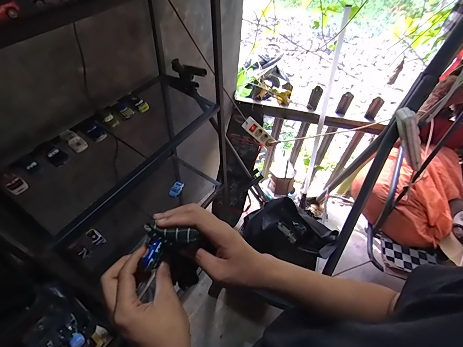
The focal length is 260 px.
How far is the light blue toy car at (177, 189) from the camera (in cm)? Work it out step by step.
Endpoints: (181, 182), (172, 197)
Physical size ≈ 7.1 cm
Size in pixels = √((181 - 172)² + (197 - 182)²) = 17 px
Distance = focal length × physical size / size in pixels = 260 × 7.1 / 17 = 108.6 cm
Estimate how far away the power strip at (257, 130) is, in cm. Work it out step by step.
Endpoints: (245, 119), (273, 145)
Physical size ≈ 16.0 cm
Size in pixels = √((273 - 245)² + (145 - 119)²) = 38 px
Distance = focal length × physical size / size in pixels = 260 × 16.0 / 38 = 109.5 cm
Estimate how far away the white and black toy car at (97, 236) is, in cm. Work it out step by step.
Endpoints: (89, 229), (102, 245)
Physical size ≈ 6.8 cm
Size in pixels = √((102 - 89)² + (245 - 229)²) = 21 px
Distance = focal length × physical size / size in pixels = 260 × 6.8 / 21 = 84.2 cm
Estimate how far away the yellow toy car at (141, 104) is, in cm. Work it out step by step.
Endpoints: (132, 96), (145, 112)
Physical size ≈ 5.7 cm
Size in pixels = √((145 - 132)² + (112 - 96)²) = 21 px
Distance = focal length × physical size / size in pixels = 260 × 5.7 / 21 = 70.6 cm
